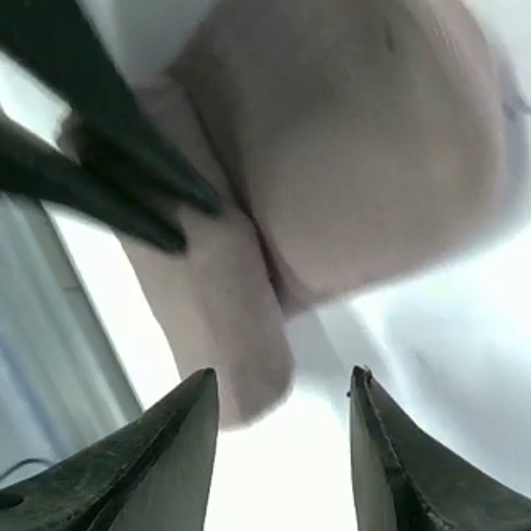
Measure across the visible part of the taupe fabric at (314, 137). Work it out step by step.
True size ≈ 10.5 cm
Endpoints: (141, 280), (467, 12)
Apparent size = sqrt((467 - 141)^2 + (280 - 12)^2) = 422 px
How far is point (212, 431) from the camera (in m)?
0.15
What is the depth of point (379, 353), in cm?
19.5
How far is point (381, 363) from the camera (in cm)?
19.6
